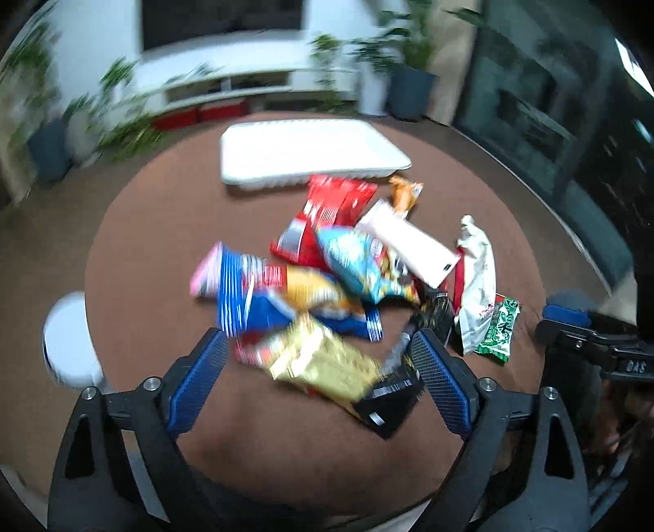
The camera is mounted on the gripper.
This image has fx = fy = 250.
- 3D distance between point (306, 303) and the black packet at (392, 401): 90 mm
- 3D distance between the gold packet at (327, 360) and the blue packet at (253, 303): 61 mm
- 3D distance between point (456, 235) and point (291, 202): 213 mm
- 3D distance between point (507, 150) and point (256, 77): 2375 mm
